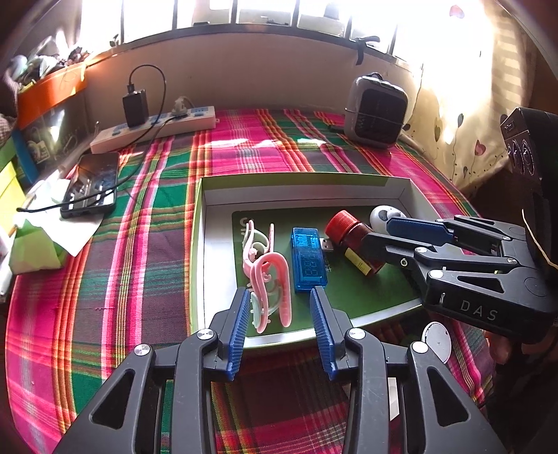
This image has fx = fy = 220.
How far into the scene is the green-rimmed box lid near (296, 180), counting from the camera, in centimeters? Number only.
20.3
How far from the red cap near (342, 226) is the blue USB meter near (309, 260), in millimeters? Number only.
43
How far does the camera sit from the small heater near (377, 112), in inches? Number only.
12.1
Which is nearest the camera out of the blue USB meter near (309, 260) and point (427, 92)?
blue USB meter near (309, 260)
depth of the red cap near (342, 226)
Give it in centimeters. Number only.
17.3
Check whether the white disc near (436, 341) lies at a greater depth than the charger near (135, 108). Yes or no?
No
